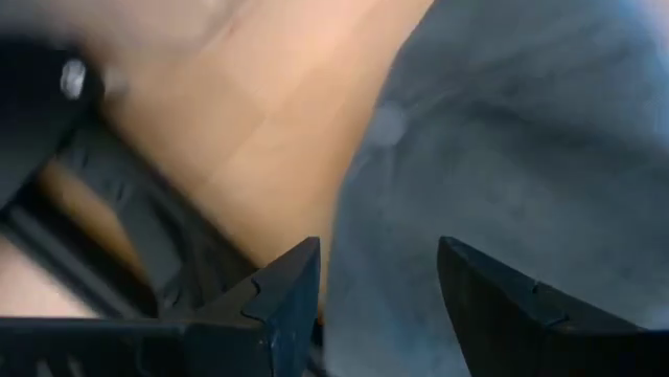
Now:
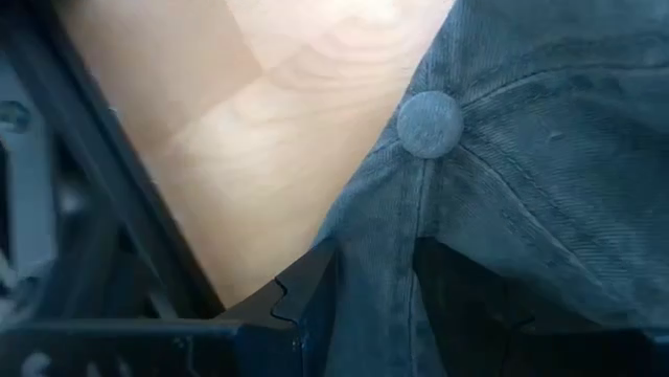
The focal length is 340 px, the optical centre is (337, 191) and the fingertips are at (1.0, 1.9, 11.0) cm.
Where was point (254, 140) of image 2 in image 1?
[270, 163]
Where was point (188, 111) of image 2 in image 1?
[218, 155]
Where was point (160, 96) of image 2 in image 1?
[197, 152]
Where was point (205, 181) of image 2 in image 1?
[242, 200]
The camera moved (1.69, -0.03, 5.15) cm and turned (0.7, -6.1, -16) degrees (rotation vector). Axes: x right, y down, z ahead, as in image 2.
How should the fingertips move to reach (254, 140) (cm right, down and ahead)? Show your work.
In image 1: (270, 163)
Lens distortion: small
Corrected for the turn = (270, 163) rotated by (-0.7, 6.1, 16) degrees = (316, 155)
Disparity in x = 316 − 254 = 62 px
Pixels from centre = 316 − 337 = -21 px
Depth = (focal length × move right − pixels from centre × move ahead) ÷ disparity = (340 × 1.69 − (-21) × 5.15) ÷ 62 = (574.6 − (-108.15)) ÷ 62 = 682.75 ÷ 62 = 11.0 cm
Right of the camera = (x − centre x) × depth ÷ focal length = (254 − 337) × 11.0 ÷ 340 = -2.7 cm
Down from the camera = (y − centre y) × depth ÷ focal length = (140 − 191) × 11.0 ÷ 340 = -1.6 cm
Offset = (right, down, depth) − fingertips = (-2.7, -1.6, 11.0) − (1.0, 1.9, 11.0) = (-3.7, -3.5, 0.0) cm
Between the fingers? no
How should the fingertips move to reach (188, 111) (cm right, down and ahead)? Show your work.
In image 1: (218, 155)
Lens distortion: small
Corrected for the turn = (218, 155) rotated by (-0.7, 6.1, 16) degrees = (270, 135)
Disparity in x = 270 − 188 = 82 px
Pixels from centre = 270 − 337 = -67 px
Depth = (focal length × move right − pixels from centre × move ahead) ÷ disparity = (340 × 1.69 − (-67) × 5.15) ÷ 82 = (574.6 − (-345.05)) ÷ 82 = 919.65 ÷ 82 = 11.2 cm
Right of the camera = (x − centre x) × depth ÷ focal length = (188 − 337) × 11.2 ÷ 340 = -4.9 cm
Down from the camera = (y − centre y) × depth ÷ focal length = (111 − 191) × 11.2 ÷ 340 = -2.6 cm
Offset = (right, down, depth) − fingertips = (-4.9, -2.6, 11.2) − (1.0, 1.9, 11.0) = (-5.9, -4.5, 0.2) cm
Between the fingers? no
